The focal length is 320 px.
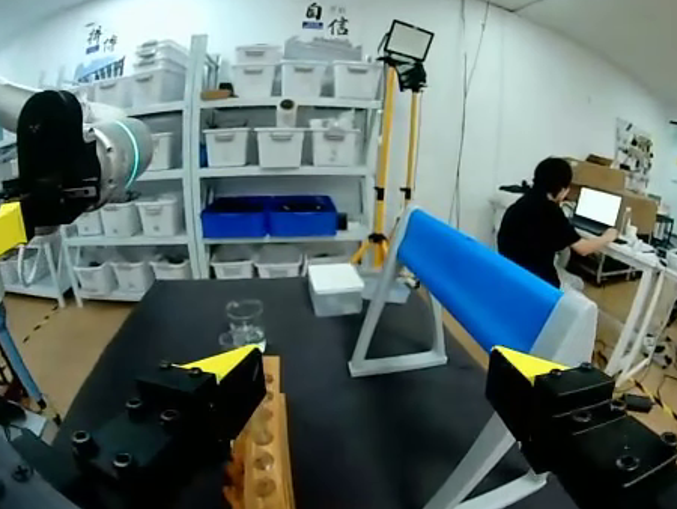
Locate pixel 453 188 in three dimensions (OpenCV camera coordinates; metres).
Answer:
(0.984, -0.564, 2.568)

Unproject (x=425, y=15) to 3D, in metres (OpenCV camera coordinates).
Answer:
(0.656, -1.978, 2.018)

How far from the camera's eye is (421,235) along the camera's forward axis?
14.26 inches

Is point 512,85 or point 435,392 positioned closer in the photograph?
point 435,392

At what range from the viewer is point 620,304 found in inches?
77.34

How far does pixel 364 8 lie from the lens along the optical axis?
6.418ft

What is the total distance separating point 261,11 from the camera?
6.126ft

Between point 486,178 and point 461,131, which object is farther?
point 486,178

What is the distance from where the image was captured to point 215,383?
77 millimetres

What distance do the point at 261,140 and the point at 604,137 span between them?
3.771m

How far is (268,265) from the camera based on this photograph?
2063mm

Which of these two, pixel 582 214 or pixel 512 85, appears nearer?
pixel 582 214

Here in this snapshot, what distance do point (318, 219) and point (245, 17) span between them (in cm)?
170.8

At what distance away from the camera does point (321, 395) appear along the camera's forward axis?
0.440 meters

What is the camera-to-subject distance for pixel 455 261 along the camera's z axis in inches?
11.11

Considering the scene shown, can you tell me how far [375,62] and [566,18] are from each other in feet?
7.249

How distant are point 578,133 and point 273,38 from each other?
3.202m

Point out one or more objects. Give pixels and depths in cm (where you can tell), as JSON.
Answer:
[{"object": "rack", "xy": [264, 476], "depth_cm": 22.6}, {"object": "glass beaker", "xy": [247, 324]}]
